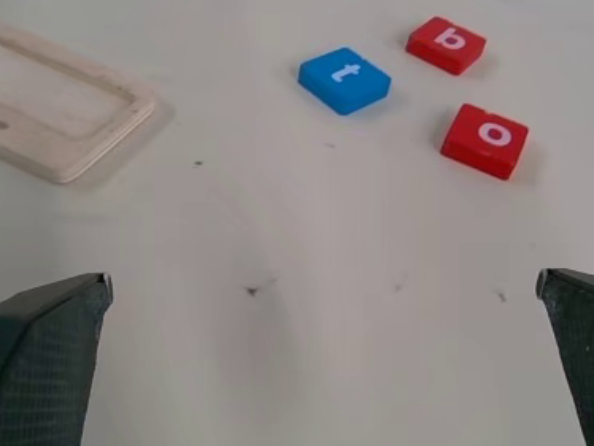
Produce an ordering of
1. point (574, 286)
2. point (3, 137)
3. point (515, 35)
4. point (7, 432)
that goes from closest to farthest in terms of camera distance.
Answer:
1. point (7, 432)
2. point (574, 286)
3. point (3, 137)
4. point (515, 35)

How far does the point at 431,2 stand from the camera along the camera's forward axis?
1.196ft

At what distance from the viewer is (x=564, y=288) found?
9.7cm

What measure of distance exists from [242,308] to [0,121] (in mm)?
119

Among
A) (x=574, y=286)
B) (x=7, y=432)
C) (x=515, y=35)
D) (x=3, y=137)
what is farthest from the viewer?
(x=515, y=35)

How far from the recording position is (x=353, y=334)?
20.7 cm

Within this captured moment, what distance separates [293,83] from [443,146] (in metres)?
0.077

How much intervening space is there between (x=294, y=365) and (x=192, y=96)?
0.140 meters

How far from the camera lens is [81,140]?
9.27 inches

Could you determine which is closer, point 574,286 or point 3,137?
point 574,286

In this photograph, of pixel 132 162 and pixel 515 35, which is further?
pixel 515 35

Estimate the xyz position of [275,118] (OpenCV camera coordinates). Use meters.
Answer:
(-0.010, -0.046, 0.278)

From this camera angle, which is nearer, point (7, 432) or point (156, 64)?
point (7, 432)

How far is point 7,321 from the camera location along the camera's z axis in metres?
0.074

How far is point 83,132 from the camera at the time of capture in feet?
0.786

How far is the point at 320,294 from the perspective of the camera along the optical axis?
21.6cm

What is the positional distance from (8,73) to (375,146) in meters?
0.156

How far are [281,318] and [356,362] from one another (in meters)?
0.028

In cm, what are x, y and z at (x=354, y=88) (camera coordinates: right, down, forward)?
(2.5, -5.9, 27.9)

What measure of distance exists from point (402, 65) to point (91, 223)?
0.174 m

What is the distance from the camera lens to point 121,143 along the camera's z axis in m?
0.253

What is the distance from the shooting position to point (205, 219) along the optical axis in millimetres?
233

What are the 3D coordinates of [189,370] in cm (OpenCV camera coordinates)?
(-3.2, 4.5, 18.9)
